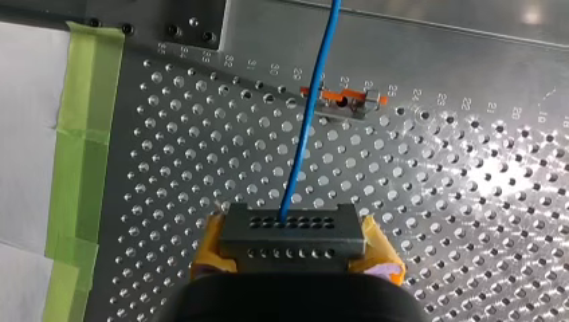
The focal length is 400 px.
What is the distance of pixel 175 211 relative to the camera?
36.5cm

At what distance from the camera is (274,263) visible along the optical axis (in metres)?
0.123

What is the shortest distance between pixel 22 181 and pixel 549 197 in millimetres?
464

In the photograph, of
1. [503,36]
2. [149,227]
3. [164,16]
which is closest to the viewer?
[503,36]

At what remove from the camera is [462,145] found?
0.334m

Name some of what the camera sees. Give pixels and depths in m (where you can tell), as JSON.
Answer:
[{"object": "connector", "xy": [291, 232]}, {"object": "blue cable", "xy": [305, 134]}, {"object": "orange-tipped clip", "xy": [342, 102]}, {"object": "perforated table", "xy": [187, 175], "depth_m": 0.362}]

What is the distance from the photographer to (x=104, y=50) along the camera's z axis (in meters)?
0.356

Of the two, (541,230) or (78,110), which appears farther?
(78,110)

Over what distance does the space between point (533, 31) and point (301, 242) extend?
30.4 centimetres

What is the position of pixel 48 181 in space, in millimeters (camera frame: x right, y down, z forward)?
(-219, 9, 375)

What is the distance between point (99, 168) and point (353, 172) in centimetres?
22.8

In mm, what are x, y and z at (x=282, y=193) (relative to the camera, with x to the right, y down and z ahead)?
(-3, 19, 353)

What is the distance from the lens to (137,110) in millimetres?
359

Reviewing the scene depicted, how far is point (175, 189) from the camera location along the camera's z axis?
36.3 centimetres

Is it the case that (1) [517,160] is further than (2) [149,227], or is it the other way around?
(2) [149,227]

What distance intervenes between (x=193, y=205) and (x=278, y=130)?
0.102 meters

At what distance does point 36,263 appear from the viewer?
1.265ft

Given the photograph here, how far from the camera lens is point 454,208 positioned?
1.115ft
